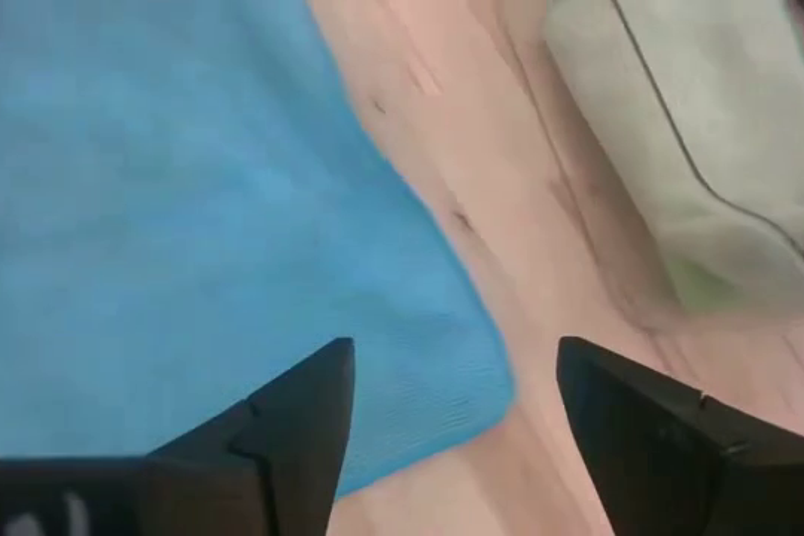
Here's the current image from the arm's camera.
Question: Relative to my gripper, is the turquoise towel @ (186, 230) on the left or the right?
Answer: Left.

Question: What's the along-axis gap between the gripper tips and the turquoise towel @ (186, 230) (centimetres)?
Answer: 11.6cm.

